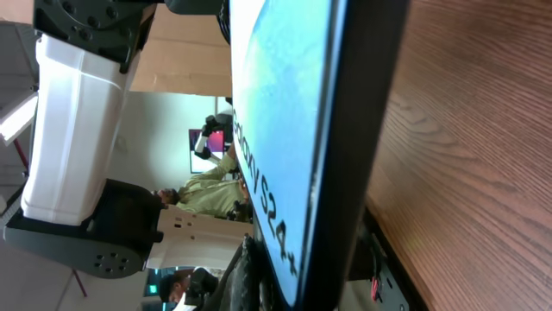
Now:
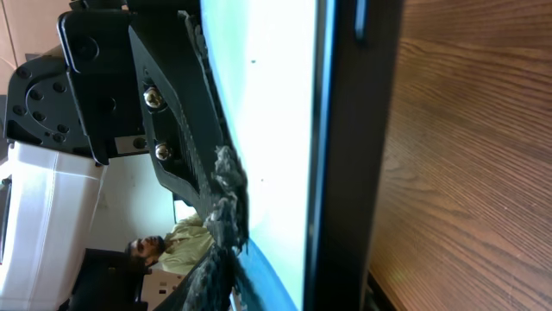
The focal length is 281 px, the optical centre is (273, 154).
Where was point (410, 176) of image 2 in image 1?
[448, 141]
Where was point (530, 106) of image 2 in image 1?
out of view
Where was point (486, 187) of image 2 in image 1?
[544, 158]
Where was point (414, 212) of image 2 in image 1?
[446, 180]
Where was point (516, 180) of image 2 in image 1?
out of view
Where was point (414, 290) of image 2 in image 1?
[431, 258]
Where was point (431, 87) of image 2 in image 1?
[495, 39]
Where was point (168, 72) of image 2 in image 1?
moved
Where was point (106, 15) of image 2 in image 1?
out of view
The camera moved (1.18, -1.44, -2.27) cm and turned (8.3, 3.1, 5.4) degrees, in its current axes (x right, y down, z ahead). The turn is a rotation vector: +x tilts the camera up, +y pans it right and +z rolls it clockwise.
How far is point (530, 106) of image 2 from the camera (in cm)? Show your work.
Match in image 1: out of view, so can't triangulate
Depth by eye ≈ 23.8 cm
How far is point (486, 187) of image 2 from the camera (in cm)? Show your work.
Match in image 1: (544, 158)
Lens distortion: small
Corrected for the turn = (544, 158) rotated by (-8.3, -3.1, -5.4) degrees = (519, 174)
Disparity in x = 519 - 486 = 33 px
Pixels from centre = 519 - 273 = 246 px
Depth = (focal length · move right - pixels from centre · move ahead) / disparity = (281 · 1.18 - 246 · (-2.27)) / 33 = (331.58 - (-558.42)) / 33 = 890 / 33 = 27.0 cm
